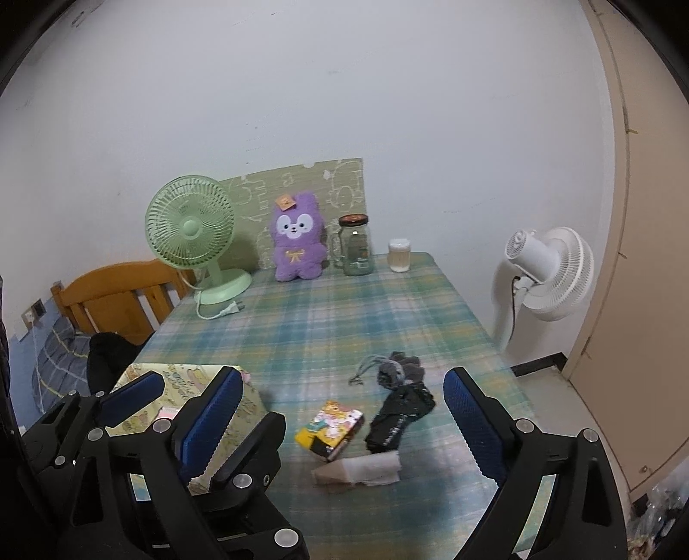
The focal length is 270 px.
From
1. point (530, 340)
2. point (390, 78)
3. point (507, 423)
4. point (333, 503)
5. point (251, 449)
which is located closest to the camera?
point (507, 423)

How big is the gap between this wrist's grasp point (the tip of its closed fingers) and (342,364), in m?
0.28

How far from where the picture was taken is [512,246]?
61.8 cm

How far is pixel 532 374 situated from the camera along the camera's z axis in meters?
1.09

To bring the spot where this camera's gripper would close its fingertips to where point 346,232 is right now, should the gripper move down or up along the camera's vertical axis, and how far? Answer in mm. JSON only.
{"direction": "up", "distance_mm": 188}

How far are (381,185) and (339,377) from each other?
1.677ft

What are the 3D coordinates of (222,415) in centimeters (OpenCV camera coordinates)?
(-4.5, 4.5, 8.6)

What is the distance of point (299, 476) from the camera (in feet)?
0.81

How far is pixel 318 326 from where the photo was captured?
49.3cm

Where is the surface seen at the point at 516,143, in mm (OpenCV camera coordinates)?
(529, -464, 574)

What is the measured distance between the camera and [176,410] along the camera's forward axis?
312mm

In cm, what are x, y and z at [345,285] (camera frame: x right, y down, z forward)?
(0.8, -2.7, 62.2)

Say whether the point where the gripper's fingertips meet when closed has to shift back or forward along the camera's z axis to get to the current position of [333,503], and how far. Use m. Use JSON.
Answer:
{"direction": "forward", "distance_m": 0.086}

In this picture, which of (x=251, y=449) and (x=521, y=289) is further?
(x=521, y=289)

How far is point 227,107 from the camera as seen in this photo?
0.52 meters

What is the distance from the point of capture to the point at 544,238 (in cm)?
62.5

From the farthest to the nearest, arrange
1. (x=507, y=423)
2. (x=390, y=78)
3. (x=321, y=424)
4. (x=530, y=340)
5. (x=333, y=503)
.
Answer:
(x=530, y=340)
(x=390, y=78)
(x=321, y=424)
(x=333, y=503)
(x=507, y=423)

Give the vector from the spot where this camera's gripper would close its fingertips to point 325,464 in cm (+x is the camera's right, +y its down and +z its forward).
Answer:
(-2.0, 15.4, 13.0)

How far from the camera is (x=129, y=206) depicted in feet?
2.04

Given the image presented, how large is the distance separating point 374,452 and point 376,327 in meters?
0.24

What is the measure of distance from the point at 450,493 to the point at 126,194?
105.4 centimetres

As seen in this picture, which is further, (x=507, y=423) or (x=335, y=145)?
(x=335, y=145)

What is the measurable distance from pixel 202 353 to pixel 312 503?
35.2 cm

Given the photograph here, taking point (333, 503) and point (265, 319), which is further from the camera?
point (265, 319)

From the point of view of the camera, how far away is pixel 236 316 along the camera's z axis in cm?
55.4

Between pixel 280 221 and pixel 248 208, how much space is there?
0.13m

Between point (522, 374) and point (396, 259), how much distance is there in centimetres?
104.1
